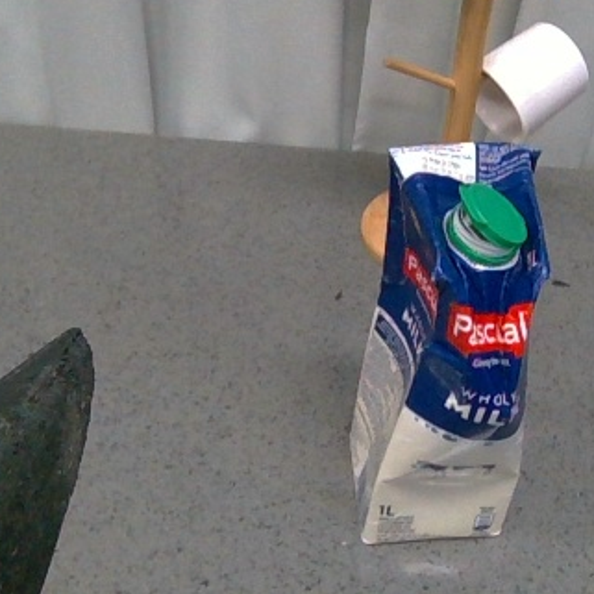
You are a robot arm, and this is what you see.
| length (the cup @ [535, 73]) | 8.8 centimeters |
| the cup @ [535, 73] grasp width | 6.1 centimeters |
